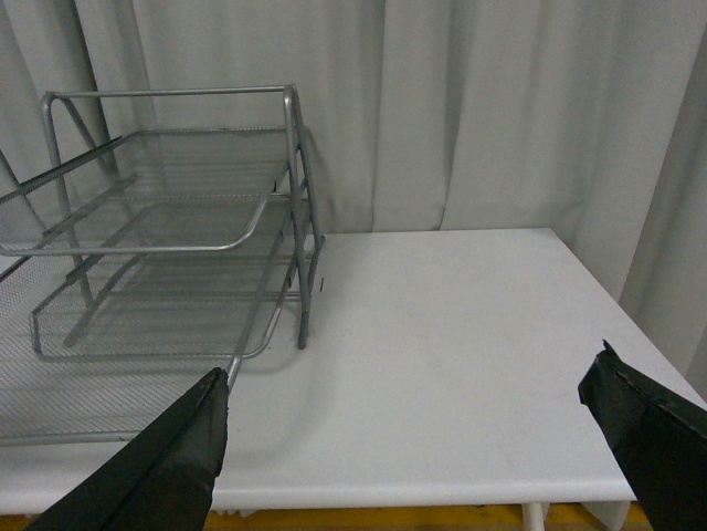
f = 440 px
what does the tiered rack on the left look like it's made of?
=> metal wire mesh and tubing
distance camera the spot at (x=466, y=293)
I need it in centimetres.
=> 58.3 cm
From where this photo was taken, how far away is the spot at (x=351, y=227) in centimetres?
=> 72.8 cm
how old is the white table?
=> can't tell from the photo
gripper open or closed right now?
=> open
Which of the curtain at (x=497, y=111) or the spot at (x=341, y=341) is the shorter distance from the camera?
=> the spot at (x=341, y=341)
